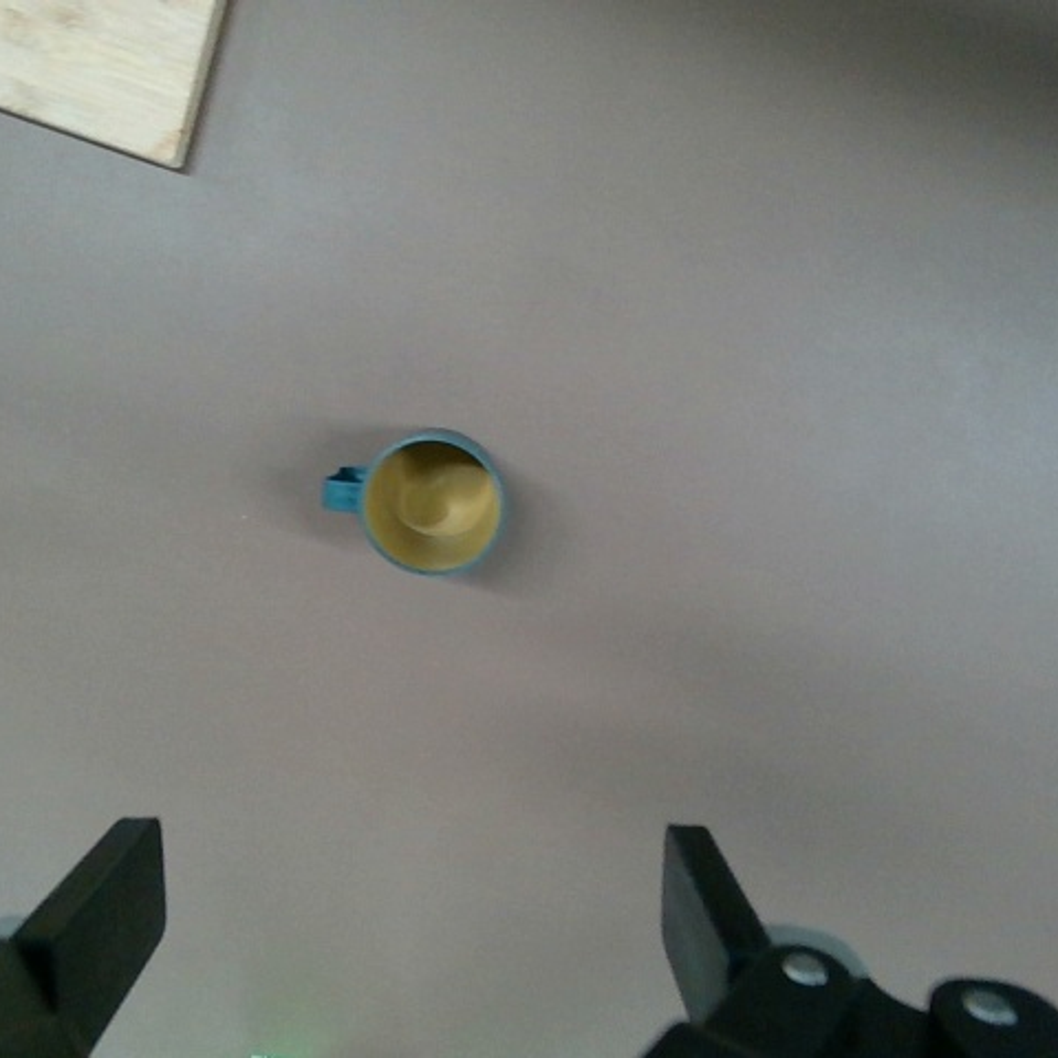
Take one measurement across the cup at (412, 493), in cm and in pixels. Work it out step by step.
True size ~ 9.0 cm
Opposite edges: (390, 446), (451, 571)
Apparent size = sqrt((451 - 390)**2 + (571 - 446)**2) = 139 px
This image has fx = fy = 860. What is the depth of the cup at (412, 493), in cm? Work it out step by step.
Depth = focal length * true size / apparent size = 860 * 9.0 / 139 = 55.7 cm
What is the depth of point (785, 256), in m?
0.55
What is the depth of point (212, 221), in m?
0.54
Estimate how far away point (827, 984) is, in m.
0.10
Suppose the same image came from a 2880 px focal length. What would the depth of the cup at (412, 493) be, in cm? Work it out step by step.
Depth = focal length * true size / apparent size = 2880 * 9.0 / 139 = 186.5 cm
